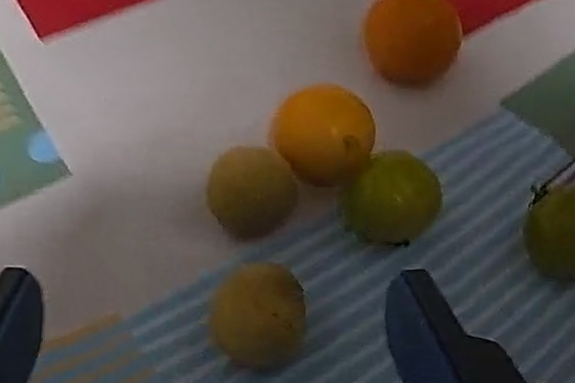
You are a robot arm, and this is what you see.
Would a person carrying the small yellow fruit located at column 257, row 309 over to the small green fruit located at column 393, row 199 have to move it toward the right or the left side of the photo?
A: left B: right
B
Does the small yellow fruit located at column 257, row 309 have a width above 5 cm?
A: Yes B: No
B
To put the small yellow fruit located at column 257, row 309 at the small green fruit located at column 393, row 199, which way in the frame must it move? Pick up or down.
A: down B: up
B
